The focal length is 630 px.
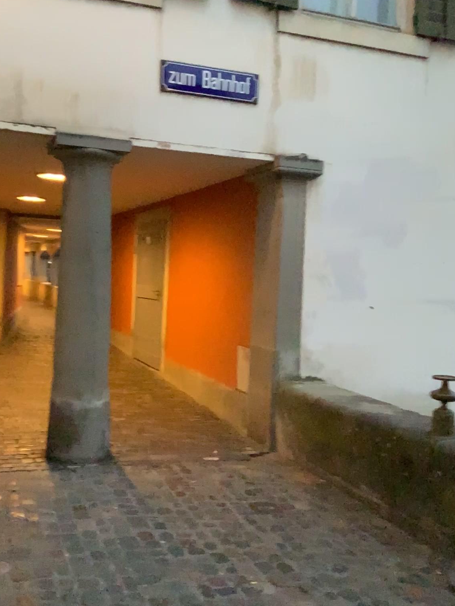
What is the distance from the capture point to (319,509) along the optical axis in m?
3.79

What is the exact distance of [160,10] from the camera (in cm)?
441

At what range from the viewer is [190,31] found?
4508 millimetres

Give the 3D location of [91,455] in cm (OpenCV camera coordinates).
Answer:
(-94, 106, 436)

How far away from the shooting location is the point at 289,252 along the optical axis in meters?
4.94

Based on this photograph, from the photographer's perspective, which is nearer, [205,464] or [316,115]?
[205,464]

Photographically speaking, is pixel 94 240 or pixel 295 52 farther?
pixel 295 52

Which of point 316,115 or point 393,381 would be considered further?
point 316,115

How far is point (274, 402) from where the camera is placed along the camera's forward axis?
15.7 feet

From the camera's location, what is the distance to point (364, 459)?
3.98 meters

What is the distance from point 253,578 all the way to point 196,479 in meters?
1.30

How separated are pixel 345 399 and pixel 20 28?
3262 mm

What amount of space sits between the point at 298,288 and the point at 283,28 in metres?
1.98

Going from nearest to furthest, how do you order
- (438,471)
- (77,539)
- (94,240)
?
(77,539) < (438,471) < (94,240)

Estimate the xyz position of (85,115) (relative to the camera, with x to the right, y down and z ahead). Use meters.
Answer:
(-0.95, -1.26, 4.22)

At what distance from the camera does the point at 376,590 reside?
290 centimetres

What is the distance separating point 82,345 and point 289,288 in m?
1.66

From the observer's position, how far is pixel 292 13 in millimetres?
4774

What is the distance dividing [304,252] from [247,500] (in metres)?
1.97

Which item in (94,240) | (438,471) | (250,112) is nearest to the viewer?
(438,471)

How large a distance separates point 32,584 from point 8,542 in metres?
0.43

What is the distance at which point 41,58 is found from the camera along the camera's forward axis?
410 cm

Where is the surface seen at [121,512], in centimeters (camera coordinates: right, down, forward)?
(-59, 117, 353)
